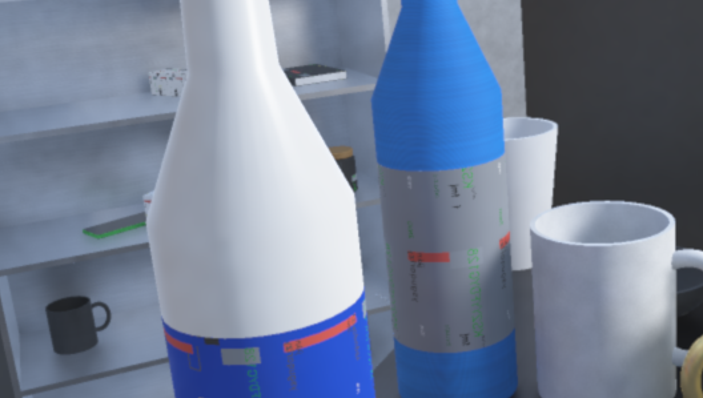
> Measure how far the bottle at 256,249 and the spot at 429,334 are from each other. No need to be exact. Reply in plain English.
About 252 millimetres, straight-line.
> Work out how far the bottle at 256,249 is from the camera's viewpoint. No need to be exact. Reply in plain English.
Around 322 millimetres.
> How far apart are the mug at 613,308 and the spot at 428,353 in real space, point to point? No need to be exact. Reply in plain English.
I get 112 millimetres.
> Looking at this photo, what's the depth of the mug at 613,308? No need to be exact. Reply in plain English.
The depth is 516 millimetres.
